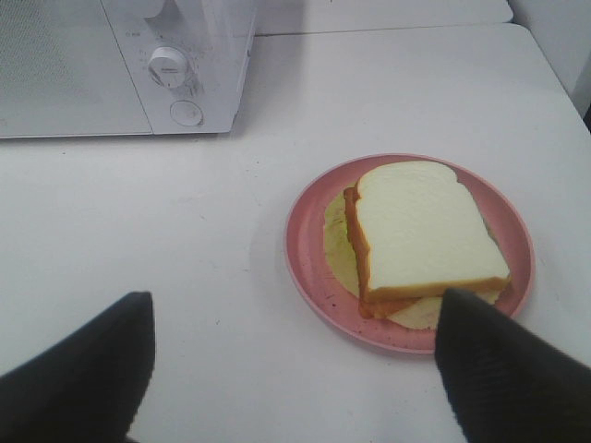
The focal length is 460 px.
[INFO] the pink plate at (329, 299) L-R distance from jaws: Right by 3.4 cm
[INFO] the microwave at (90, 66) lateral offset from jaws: Left by 20.0 cm
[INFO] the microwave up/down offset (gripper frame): Up by 3.4 cm
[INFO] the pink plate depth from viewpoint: 39.4 cm
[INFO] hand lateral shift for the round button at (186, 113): Left by 11.2 cm
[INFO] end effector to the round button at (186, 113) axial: 41.4 cm
